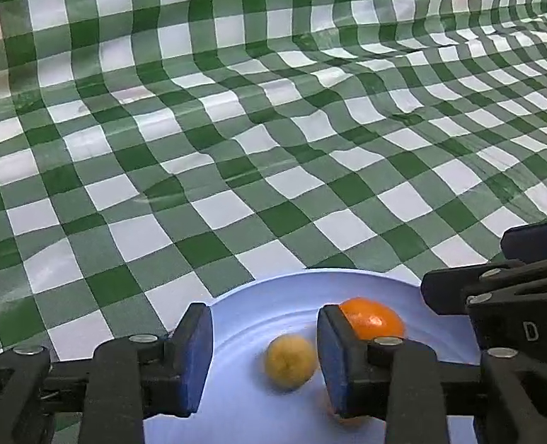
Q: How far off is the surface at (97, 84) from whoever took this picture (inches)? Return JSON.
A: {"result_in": 18.2}
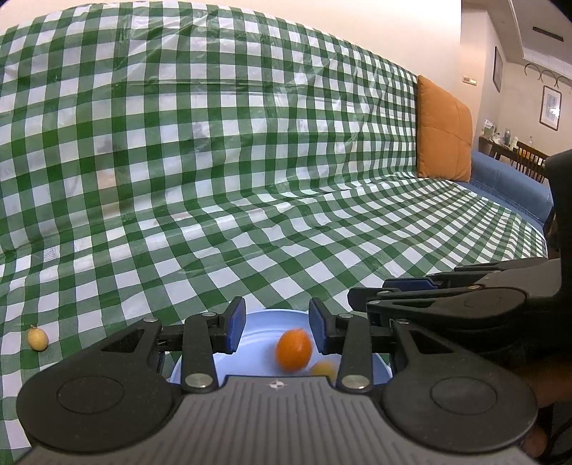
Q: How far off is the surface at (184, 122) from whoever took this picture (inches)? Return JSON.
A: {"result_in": 16.8}
